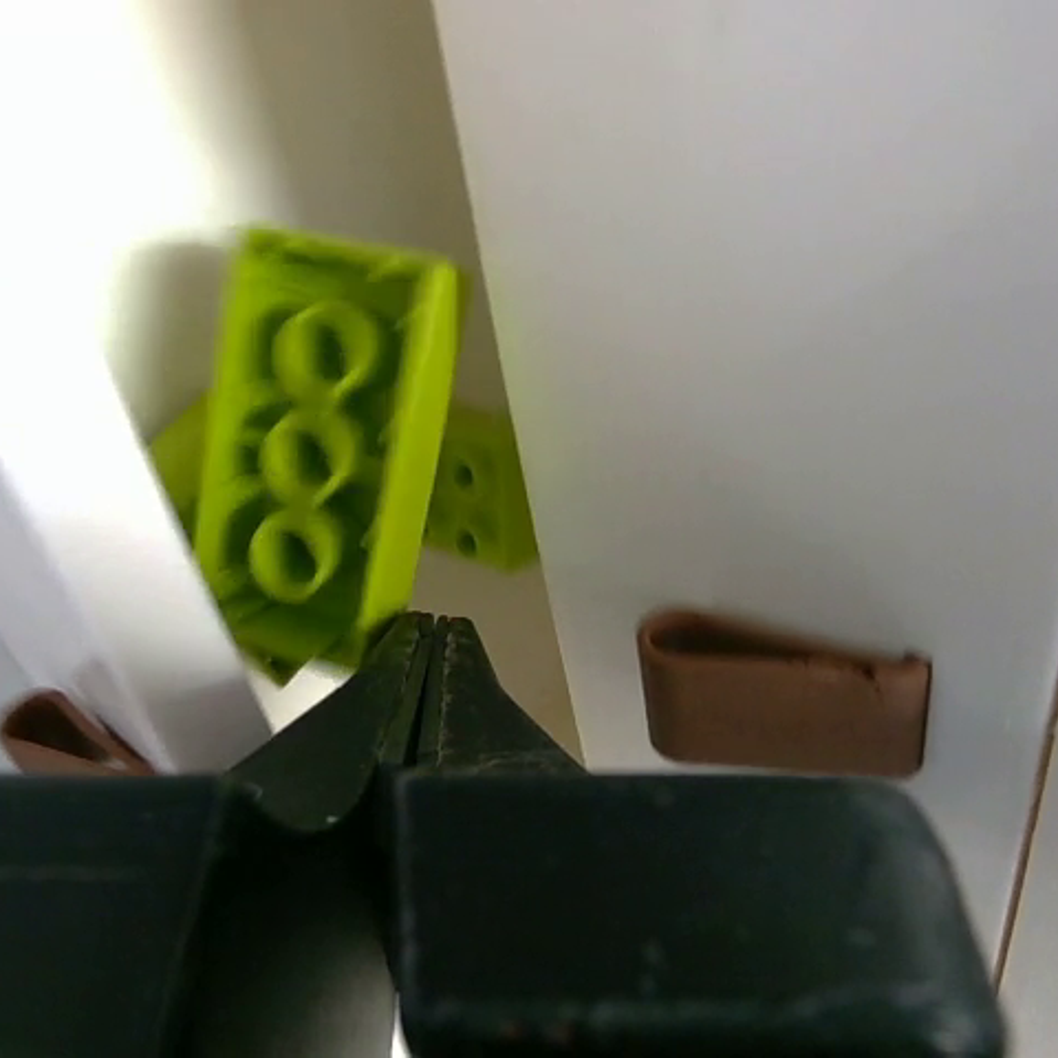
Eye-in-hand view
How wide must the gripper open to fit around the small yellow-green studded plastic brick seen at [338, 342]? Use m. Return JSON.
=> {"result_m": 0.036}
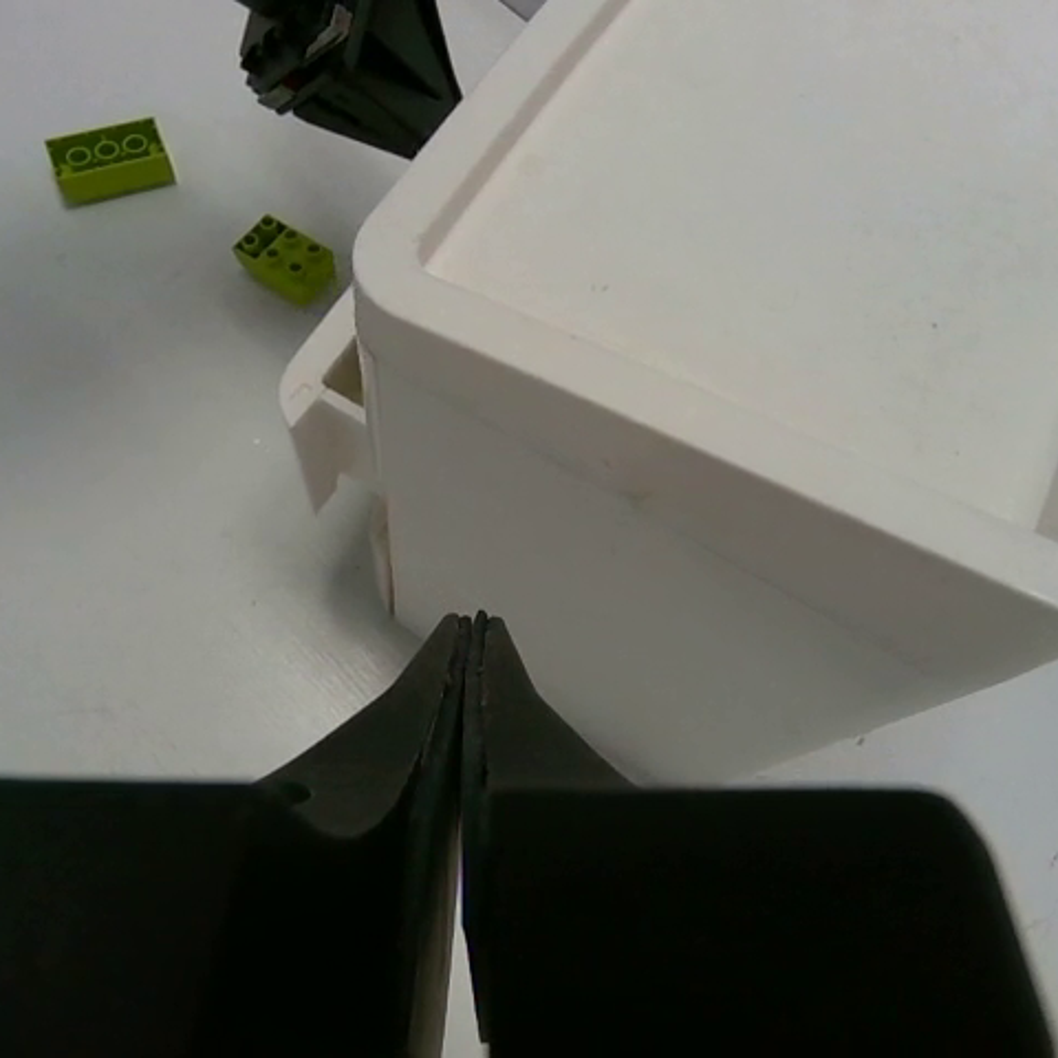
How wide must the gripper open to fit around the green lego seen at [120, 159]? Use m. Return JSON.
=> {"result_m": 0.041}
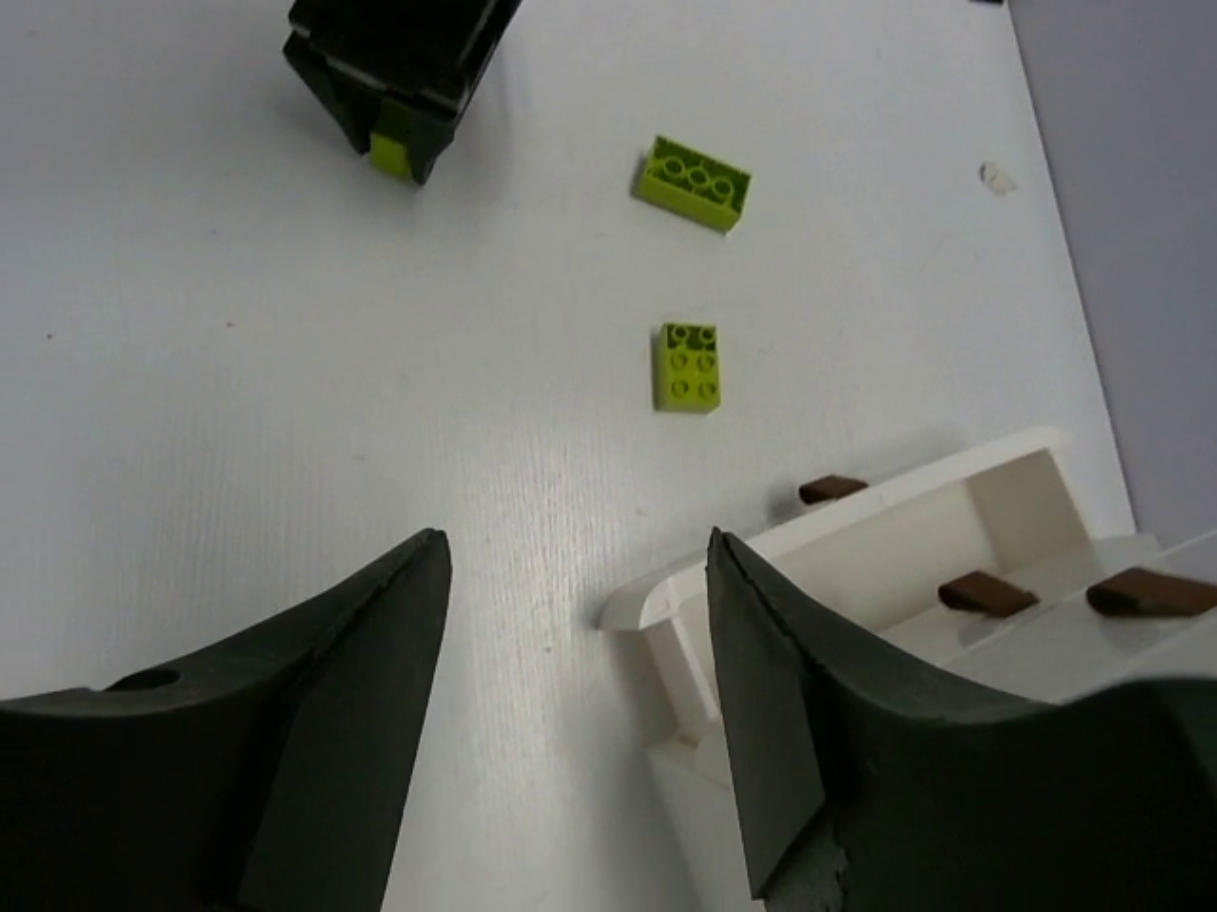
How wide must the gripper open to fit around the yellow-green lego seen at [687, 181]? Use m. Return JSON.
=> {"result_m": 0.039}
